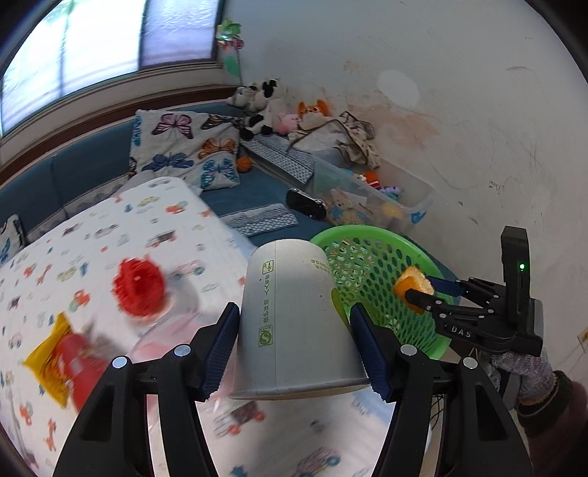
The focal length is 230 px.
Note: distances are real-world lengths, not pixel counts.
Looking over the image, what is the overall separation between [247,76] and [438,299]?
66.28 inches

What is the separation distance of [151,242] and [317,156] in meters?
0.676

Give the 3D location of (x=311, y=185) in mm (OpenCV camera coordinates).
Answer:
(75, -271, 931)

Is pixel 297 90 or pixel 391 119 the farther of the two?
pixel 297 90

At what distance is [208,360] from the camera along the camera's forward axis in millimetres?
73

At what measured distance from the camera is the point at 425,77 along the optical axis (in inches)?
21.90

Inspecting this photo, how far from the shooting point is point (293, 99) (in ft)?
3.515

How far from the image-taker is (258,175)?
1.150 metres

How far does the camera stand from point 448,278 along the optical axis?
2.501 ft

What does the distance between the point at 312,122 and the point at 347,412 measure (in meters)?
1.085

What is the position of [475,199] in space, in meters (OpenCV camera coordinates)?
(0.688, -0.191, 0.634)

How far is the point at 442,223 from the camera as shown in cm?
78.1

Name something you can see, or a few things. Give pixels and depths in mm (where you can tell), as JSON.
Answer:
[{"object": "upside-down white paper cup", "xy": [294, 323], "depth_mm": 92}, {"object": "yellow snack wrapper", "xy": [48, 363]}, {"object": "red cup", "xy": [78, 370]}, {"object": "red mesh ball", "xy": [137, 286]}]

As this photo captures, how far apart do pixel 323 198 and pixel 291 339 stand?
82.7 cm

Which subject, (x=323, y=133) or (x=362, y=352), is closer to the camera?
(x=362, y=352)

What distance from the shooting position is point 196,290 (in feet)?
0.886

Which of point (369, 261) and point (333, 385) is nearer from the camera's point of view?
point (333, 385)

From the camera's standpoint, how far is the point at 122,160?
2.698 feet
